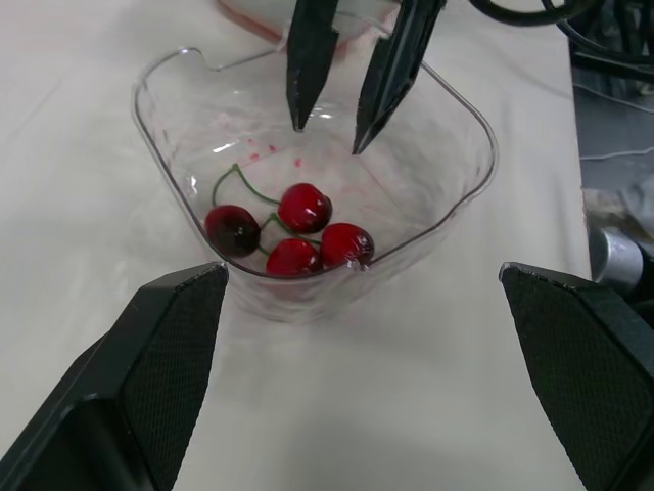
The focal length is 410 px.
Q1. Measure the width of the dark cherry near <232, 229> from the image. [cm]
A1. Looks like 2.7 cm.

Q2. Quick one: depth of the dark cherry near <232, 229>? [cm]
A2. Looks like 22.5 cm.

